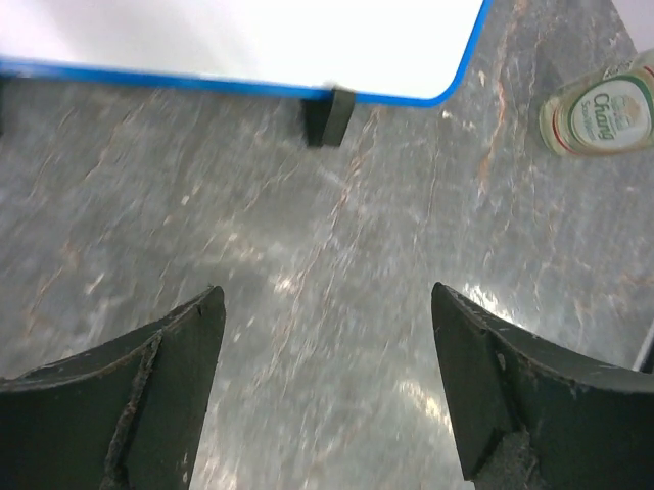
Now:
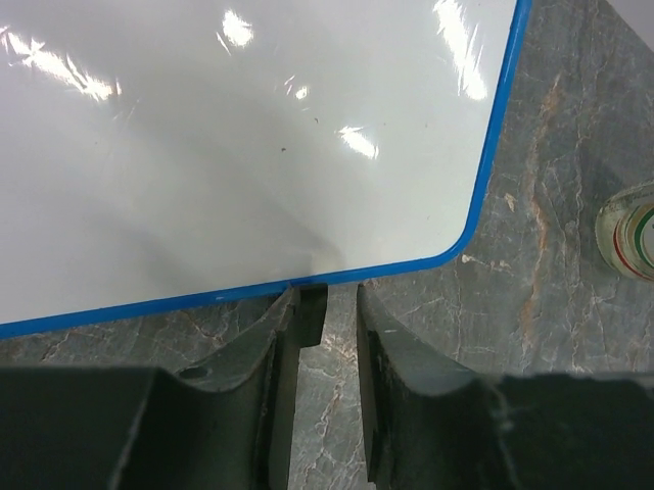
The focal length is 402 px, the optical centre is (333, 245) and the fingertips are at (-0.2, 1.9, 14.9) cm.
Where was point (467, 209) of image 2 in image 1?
[458, 64]
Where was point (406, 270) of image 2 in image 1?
[406, 104]
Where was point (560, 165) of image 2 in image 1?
[521, 58]
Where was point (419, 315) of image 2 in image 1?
[408, 150]
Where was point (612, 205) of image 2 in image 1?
[555, 93]
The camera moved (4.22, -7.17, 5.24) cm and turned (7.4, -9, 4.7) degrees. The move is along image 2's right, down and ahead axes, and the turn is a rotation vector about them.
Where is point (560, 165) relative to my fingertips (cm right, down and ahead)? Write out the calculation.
In image 1: (521, 58)
Lens distortion: small
With the camera's turn undone = (521, 58) rotated by (-7.4, 9, -4.7) degrees = (576, 87)
Shift in y = 87 - 165 = -78 px
Pixels from centre = 87 - 245 = -158 px
Depth = (focal length · move down - pixels from centre · move ahead) / shift = (402 · (-7.17) - (-158) · 5.24) / (-78) = (-2882.34 - (-827.92)) / (-78) = -2054.42 / (-78) = 26.3 cm
Right of the camera ≈ 15.0 cm
Down from the camera ≈ -5.3 cm
Offset = (right, down, depth) - fingertips = (15.0, -5.3, 26.3) - (-0.2, 1.9, 14.9) = (15.2, -7.2, 11.4) cm
Would closing now pinch that exact spot? no
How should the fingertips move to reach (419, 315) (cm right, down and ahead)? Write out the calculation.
In image 1: (408, 150)
Lens distortion: small
With the camera's turn undone = (408, 150) rotated by (-7.4, 9, -4.7) degrees = (467, 192)
Shift in y = 192 - 315 = -123 px
Pixels from centre = 192 - 245 = -53 px
Depth = (focal length · move down - pixels from centre · move ahead) / shift = (402 · (-7.17) - (-53) · 5.24) / (-123) = (-2882.34 - (-277.72)) / (-123) = -2604.62 / (-123) = 21.2 cm
Right of the camera = (x - centre x) · depth / focal length = (419 - 333) · 21.2 / 402 = 4.5 cm
Down from the camera = (y - centre y) · depth / focal length = (315 - 245) · 21.2 / 402 = 3.7 cm
Offset = (right, down, depth) - fingertips = (4.5, 3.7, 21.2) - (-0.2, 1.9, 14.9) = (4.7, 1.8, 6.3) cm
Would closing now pinch that exact spot? no
